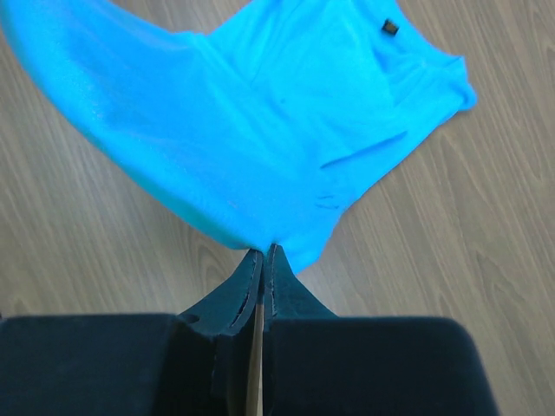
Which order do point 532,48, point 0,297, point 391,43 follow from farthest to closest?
point 532,48
point 391,43
point 0,297

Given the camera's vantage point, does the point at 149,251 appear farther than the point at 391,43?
No

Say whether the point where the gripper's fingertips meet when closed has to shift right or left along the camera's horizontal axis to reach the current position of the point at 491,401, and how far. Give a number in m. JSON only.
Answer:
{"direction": "right", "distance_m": 0.024}

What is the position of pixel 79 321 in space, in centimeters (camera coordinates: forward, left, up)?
(3.4, 2.0, -1.1)

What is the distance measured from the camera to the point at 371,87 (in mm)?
347

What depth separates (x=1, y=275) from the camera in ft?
1.005

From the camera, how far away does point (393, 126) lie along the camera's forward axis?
347 millimetres

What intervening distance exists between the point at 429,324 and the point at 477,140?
0.410 m

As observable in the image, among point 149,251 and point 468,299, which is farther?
point 468,299

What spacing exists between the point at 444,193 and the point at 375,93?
0.130m

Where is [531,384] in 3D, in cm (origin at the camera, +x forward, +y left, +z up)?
(36.8, -27.3, -18.9)

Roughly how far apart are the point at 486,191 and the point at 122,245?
384 millimetres

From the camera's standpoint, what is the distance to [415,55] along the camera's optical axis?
35.7 centimetres

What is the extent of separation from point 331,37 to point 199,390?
36.5 centimetres

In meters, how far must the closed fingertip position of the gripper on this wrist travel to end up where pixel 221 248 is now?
0.191

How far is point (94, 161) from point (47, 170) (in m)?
0.043

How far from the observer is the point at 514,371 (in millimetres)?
367

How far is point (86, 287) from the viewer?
31.5 centimetres

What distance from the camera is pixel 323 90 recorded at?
343 millimetres

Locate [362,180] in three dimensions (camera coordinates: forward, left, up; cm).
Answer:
(34.8, -8.5, 3.0)

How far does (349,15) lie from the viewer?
348 mm

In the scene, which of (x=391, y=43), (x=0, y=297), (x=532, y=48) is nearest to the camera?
(x=0, y=297)

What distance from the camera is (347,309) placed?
1.135 ft

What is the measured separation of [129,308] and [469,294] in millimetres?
348

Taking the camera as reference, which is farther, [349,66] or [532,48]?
[532,48]

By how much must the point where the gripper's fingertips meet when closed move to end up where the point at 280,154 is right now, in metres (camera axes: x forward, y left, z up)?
(0.189, -0.006, 0.074)

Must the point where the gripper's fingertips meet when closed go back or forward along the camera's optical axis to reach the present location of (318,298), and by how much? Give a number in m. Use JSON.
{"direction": "forward", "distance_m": 0.194}
